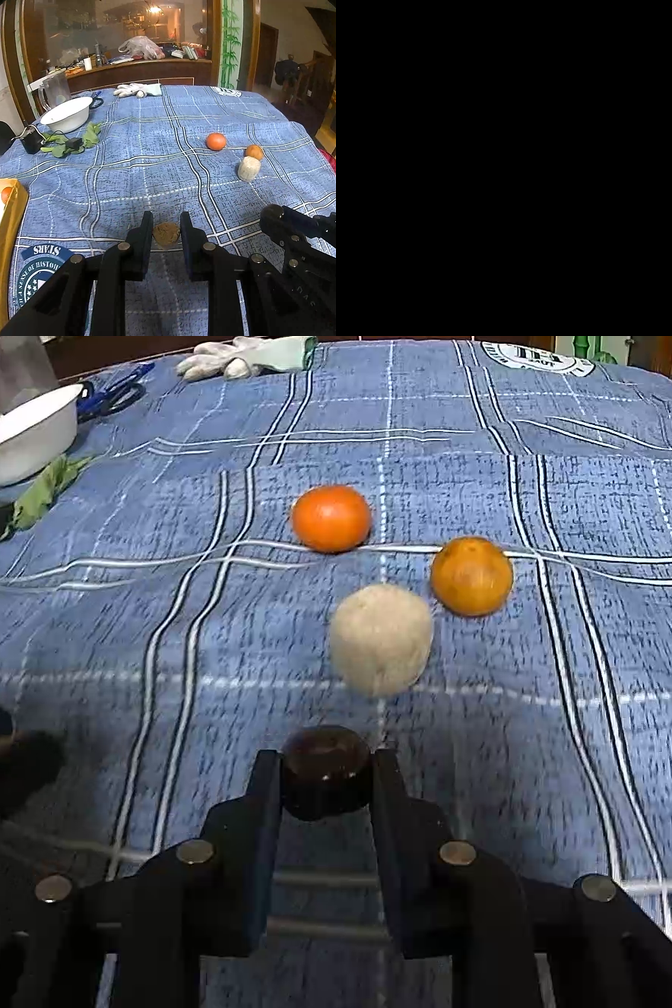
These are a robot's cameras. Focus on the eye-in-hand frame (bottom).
Measure the straight-line distance from the pale fruit at pixel (381,638) to the dark round fruit at pixel (325,770). In inches, please. Answer in JSON.

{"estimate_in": 2.0}

Not the length, the width: how wide is the pale fruit at pixel (381,638) in inches? Answer in JSON.

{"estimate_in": 1.3}

Which one is more distant from the lens: the pale fruit at pixel (381,638) or the dark round fruit at pixel (325,770)? Answer in JSON.

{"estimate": "pale fruit"}

